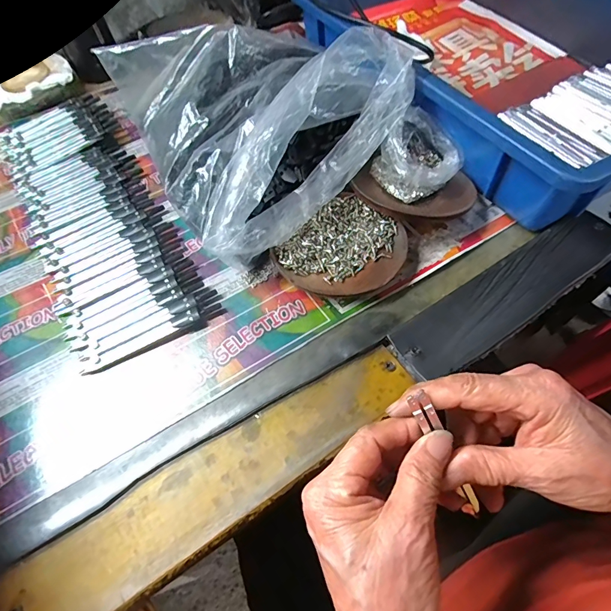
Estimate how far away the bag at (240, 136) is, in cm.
37.7
